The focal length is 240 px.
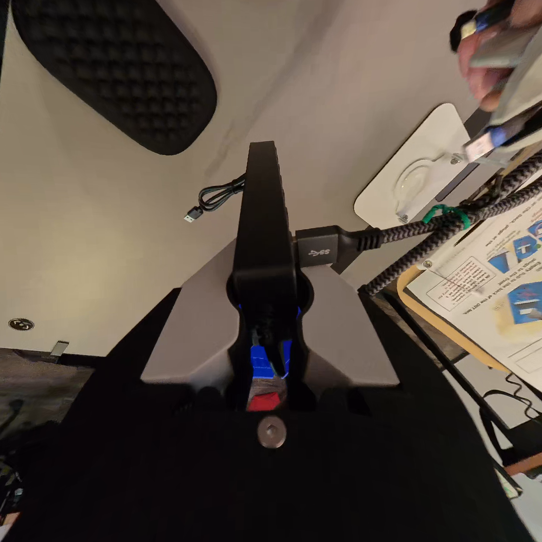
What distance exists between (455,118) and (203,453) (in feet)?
1.912

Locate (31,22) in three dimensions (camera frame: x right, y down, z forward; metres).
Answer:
(-0.223, -0.233, 0.220)

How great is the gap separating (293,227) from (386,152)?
8.26 inches

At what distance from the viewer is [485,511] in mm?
43

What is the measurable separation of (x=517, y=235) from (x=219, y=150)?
43.4 cm

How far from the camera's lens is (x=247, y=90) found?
1.026 feet

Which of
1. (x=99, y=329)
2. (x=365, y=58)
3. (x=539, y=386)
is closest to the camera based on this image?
(x=365, y=58)

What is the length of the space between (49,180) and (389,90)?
0.500 m

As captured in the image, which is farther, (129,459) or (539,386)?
(539,386)

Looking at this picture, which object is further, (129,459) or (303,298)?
(303,298)

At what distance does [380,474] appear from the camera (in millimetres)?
45

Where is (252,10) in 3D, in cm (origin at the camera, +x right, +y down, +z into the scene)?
(-2.1, -29.5, 26.7)

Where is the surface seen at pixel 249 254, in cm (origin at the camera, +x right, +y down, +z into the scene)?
(-0.8, -0.6, 9.0)

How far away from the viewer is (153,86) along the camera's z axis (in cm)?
27.3

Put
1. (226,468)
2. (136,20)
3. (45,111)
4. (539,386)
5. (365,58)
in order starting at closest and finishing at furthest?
(226,468) < (136,20) < (45,111) < (365,58) < (539,386)

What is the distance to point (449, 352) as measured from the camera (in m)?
3.607

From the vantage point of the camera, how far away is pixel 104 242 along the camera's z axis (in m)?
0.391

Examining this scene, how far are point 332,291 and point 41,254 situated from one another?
47.5cm

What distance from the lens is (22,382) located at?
1.590 meters

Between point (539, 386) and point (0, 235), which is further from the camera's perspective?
point (539, 386)

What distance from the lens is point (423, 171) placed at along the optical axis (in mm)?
458

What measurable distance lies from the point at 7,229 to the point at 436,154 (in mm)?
713

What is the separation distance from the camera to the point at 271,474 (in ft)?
0.147
